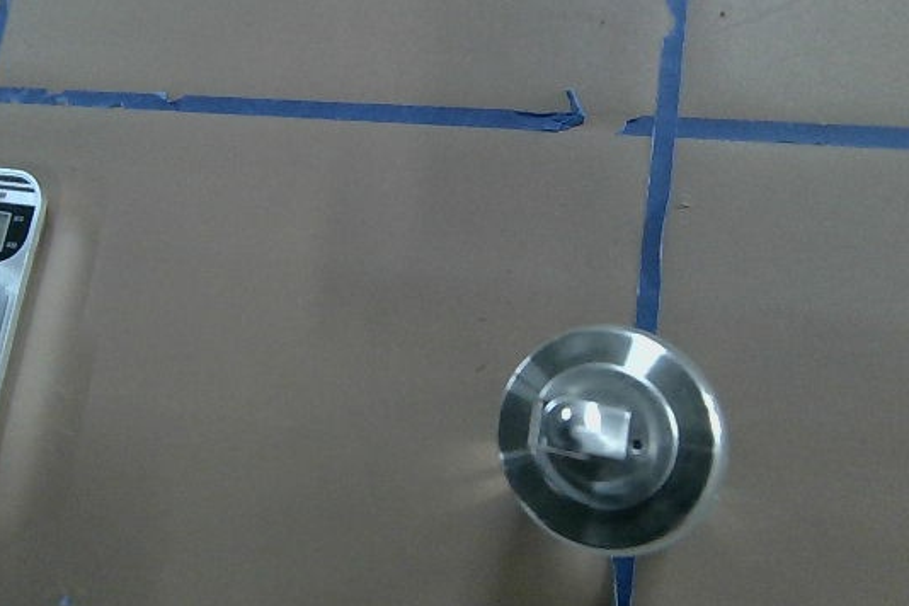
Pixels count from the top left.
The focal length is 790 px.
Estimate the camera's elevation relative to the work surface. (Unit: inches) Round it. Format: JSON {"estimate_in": 14}
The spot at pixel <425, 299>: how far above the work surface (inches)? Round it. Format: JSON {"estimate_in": 0}
